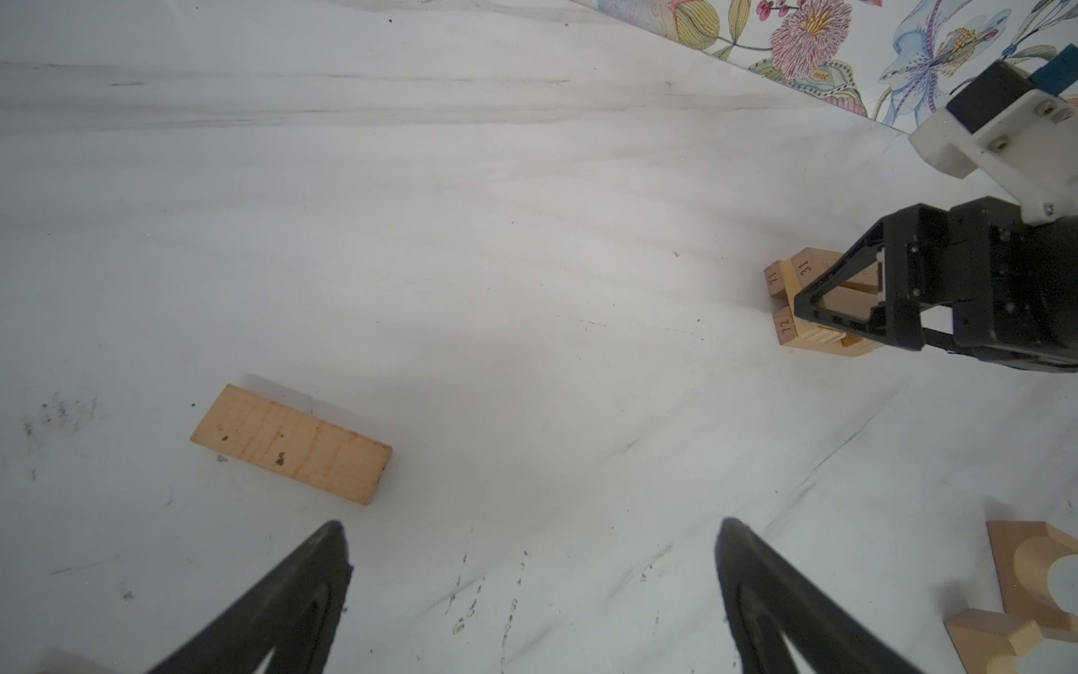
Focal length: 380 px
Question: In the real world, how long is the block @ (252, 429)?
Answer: approximately 3.0 inches

